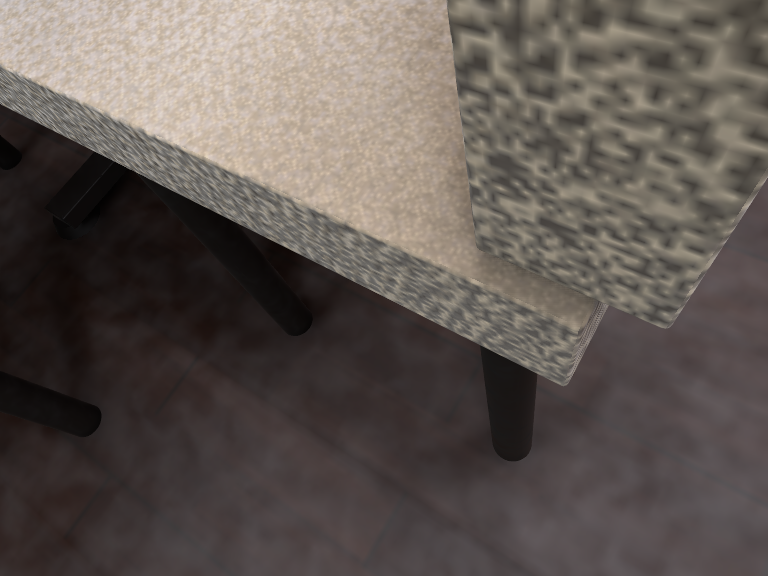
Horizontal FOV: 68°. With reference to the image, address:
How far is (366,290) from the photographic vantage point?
0.776 metres

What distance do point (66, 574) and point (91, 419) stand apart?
18.4cm

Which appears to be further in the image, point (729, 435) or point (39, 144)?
point (39, 144)

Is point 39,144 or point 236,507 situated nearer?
point 236,507

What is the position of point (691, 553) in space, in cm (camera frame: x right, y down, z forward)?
(30.8, 26.6, 57.2)

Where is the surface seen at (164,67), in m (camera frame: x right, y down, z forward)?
(-0.096, -0.097, 0.250)

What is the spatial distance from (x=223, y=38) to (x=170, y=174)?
2.62 inches

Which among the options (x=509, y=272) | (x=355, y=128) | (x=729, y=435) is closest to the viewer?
(x=509, y=272)

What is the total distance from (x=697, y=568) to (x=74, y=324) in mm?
852

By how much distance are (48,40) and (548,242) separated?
0.264 meters

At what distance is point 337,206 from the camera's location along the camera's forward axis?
198 mm

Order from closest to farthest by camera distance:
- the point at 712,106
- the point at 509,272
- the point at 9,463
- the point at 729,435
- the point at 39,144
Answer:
the point at 712,106 → the point at 509,272 → the point at 729,435 → the point at 9,463 → the point at 39,144

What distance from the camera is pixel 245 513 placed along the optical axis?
2.227 feet

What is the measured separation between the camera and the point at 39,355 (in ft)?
2.754

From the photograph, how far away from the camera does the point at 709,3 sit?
2.99 inches

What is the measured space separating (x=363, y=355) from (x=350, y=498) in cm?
17.4

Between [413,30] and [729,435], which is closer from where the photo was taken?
[413,30]

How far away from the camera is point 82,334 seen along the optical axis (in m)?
0.840

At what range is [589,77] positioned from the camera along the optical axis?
0.097m

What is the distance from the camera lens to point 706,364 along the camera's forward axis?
646 millimetres

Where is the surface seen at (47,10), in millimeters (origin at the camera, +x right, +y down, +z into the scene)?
(-170, -140, 288)

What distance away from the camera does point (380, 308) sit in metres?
0.760

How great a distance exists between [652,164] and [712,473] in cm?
61.3
